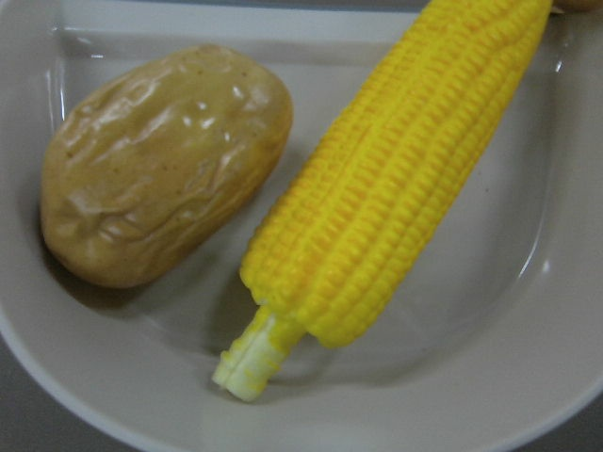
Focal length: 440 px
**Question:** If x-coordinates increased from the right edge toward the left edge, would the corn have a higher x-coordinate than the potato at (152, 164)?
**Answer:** no

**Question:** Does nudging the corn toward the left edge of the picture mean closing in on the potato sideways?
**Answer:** yes

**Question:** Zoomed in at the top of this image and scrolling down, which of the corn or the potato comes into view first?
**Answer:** the potato

